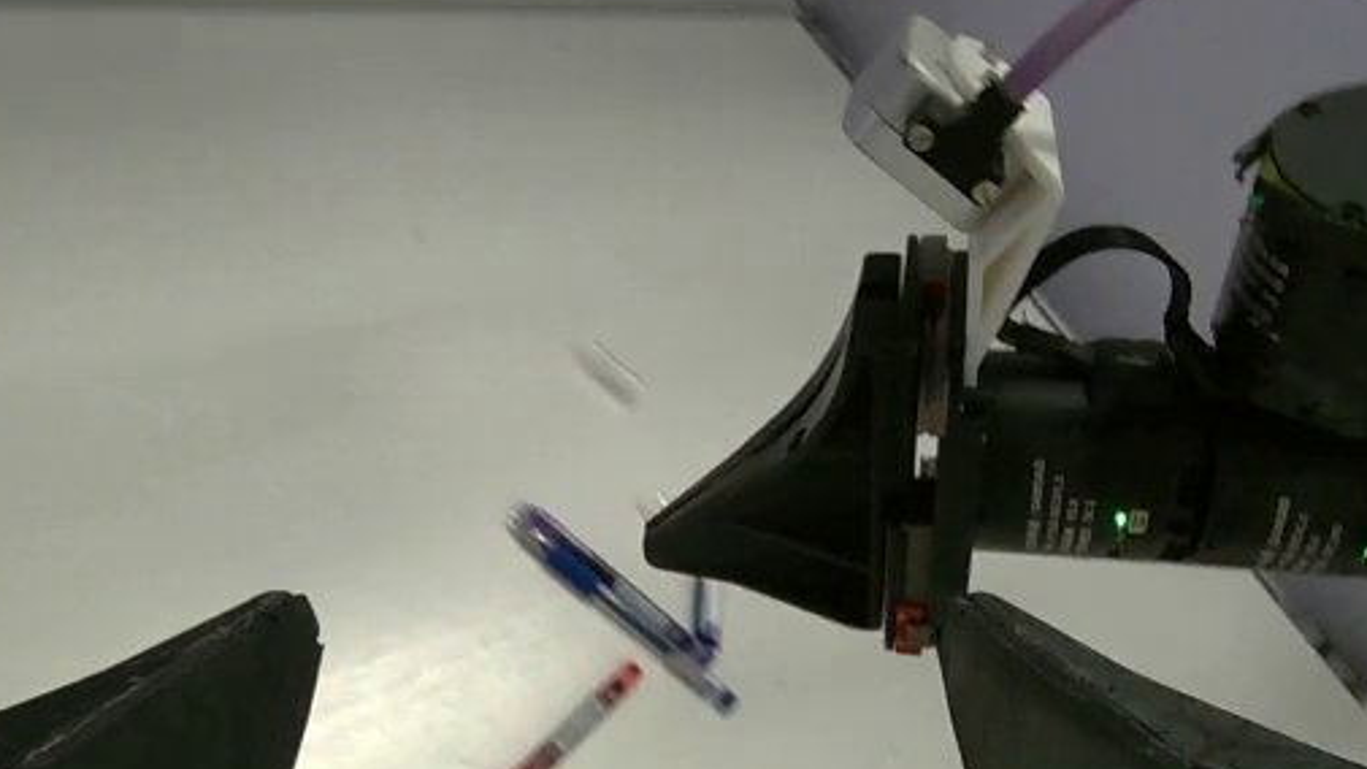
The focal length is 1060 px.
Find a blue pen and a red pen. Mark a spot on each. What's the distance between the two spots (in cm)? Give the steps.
Blue pen: at (534, 529), depth ≈ 50.4 cm
Red pen: at (618, 686), depth ≈ 47.6 cm
Difference across the image ≈ 8.1 cm
Depth difference = 50.4 - 47.6 = 2.8 cm
Distance = √(difference across the image² + depth difference²) = √(8.1² + 2.8²) = 8.6 cm
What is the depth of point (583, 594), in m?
0.500
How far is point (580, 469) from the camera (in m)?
0.541
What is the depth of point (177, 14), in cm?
60.6
